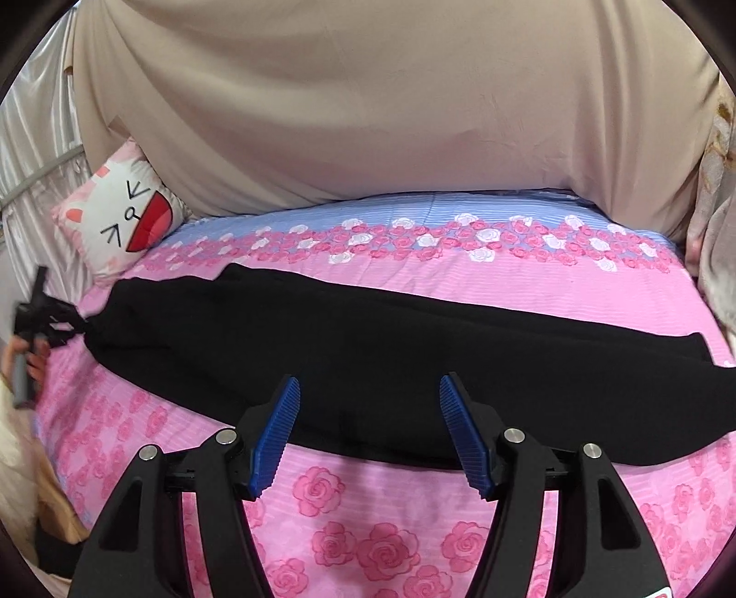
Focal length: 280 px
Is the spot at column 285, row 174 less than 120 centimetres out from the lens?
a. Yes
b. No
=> a
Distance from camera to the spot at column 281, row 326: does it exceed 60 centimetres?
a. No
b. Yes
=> a
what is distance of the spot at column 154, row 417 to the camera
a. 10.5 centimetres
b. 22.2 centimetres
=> b
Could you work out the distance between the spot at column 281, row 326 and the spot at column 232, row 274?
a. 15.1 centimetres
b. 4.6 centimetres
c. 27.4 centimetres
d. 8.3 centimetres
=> a
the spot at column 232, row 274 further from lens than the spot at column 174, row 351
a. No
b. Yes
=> b
